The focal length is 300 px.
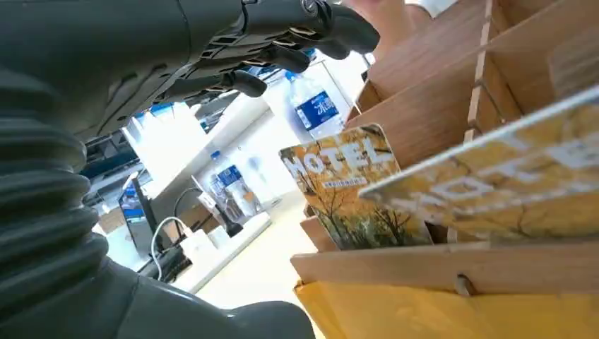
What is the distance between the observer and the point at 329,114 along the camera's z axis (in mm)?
486

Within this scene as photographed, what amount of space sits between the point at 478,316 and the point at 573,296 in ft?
0.09

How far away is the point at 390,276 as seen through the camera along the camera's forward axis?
0.11 m

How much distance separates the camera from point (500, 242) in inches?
2.91

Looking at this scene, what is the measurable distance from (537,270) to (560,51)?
10.1 cm

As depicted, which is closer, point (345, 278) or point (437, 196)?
point (437, 196)

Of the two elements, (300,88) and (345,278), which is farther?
(300,88)

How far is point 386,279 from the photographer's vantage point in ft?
0.35

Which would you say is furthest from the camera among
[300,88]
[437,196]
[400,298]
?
[300,88]

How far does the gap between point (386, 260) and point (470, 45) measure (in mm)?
151

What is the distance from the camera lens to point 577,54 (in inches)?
4.66

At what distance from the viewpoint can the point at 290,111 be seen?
512mm

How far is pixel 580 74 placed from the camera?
0.12 m

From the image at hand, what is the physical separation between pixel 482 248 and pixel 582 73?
9.8 cm

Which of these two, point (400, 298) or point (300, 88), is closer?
point (400, 298)

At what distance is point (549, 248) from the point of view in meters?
0.07

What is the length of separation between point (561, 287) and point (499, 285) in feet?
0.04

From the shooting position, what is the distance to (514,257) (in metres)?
0.07

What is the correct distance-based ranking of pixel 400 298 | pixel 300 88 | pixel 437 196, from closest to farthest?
pixel 437 196
pixel 400 298
pixel 300 88

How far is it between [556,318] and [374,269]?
0.169 ft

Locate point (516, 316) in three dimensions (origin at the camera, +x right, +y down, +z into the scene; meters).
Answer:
(0.056, 0.038, 0.079)

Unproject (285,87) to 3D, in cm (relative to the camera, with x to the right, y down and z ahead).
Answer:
(-3.4, -14.3, 52.1)

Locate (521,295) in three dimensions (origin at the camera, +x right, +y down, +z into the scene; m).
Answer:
(0.055, 0.032, 0.076)
